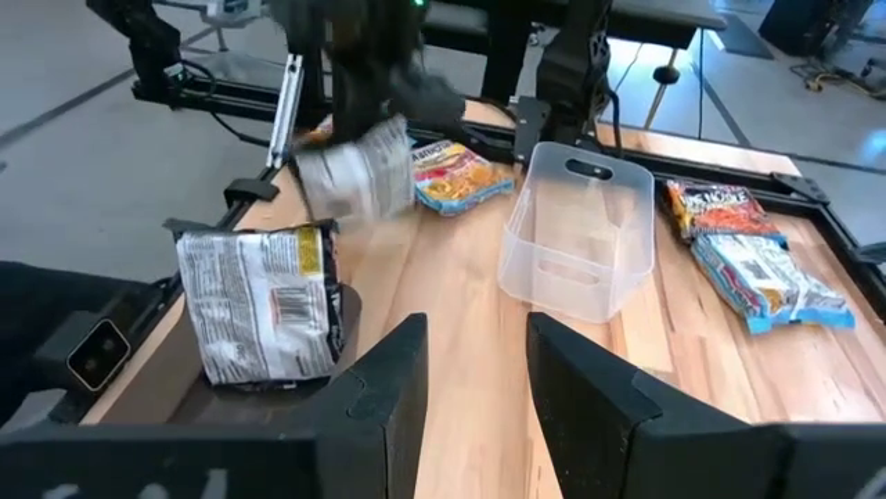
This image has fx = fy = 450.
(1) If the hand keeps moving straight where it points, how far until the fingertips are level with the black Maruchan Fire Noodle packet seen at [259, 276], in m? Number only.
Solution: 0.187
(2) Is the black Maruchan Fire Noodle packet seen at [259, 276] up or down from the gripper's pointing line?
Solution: down
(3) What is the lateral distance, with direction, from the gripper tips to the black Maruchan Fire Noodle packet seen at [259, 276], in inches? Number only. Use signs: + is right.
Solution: -5.3
